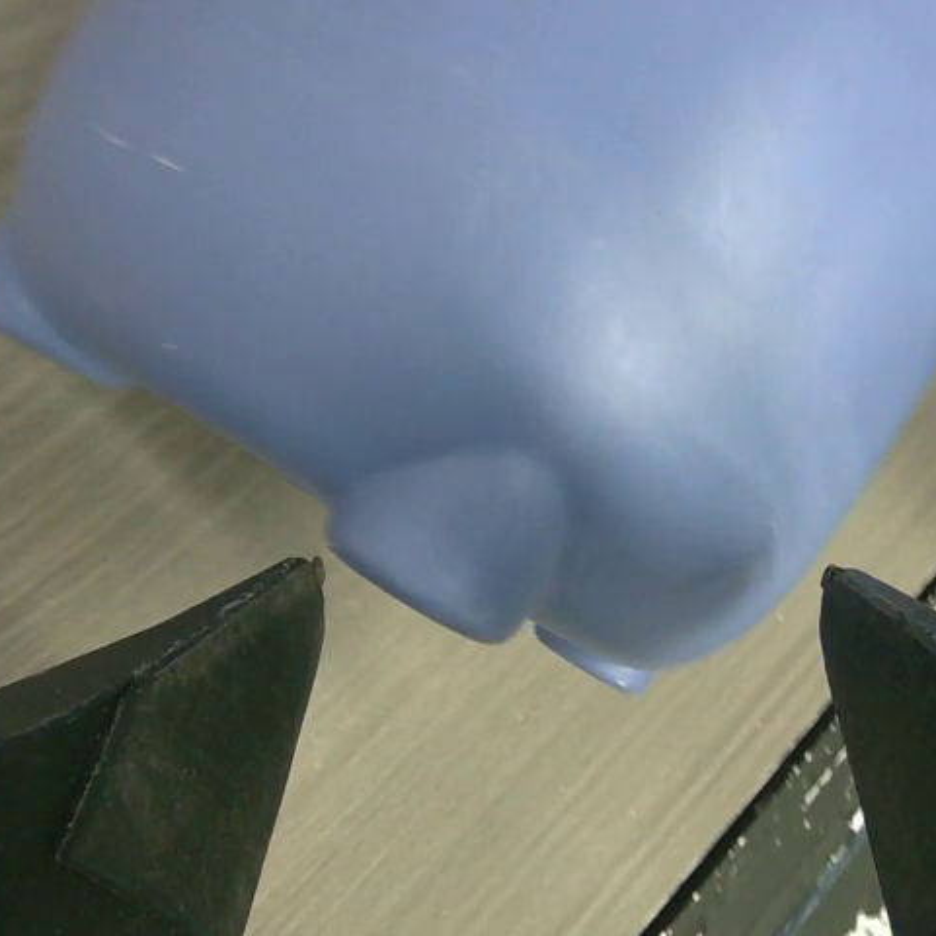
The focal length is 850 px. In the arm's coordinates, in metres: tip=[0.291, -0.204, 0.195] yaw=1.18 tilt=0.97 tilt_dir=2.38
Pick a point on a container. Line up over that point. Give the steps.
Container: pixel (550, 258)
Where the gripper would land: (561, 572)
Gap right in the image: about -0.010 m
Gap up in the image: about 0.051 m
Image right, in the arm's axes = (cos(yaw), sin(yaw)) = (cos(1.18), sin(1.18)) = (0.381, 0.925)
Image up, in the arm's axes = (-sin(yaw), cos(yaw)) = (-0.925, 0.381)
Move = gap right * image right + gap up * image up = -0.010 * (0.381, 0.925) + 0.051 * (-0.925, 0.381) = (-0.051, 0.010) m
Goal = tip + move = (0.291, -0.204) + (-0.051, 0.010) = (0.240, -0.194) m
Distance to move = sqrt((-0.051)^2 + 0.010^2) = 0.052 m
Lined up before the move (within 0.02 m)? 0.052 >= 0.02, so no
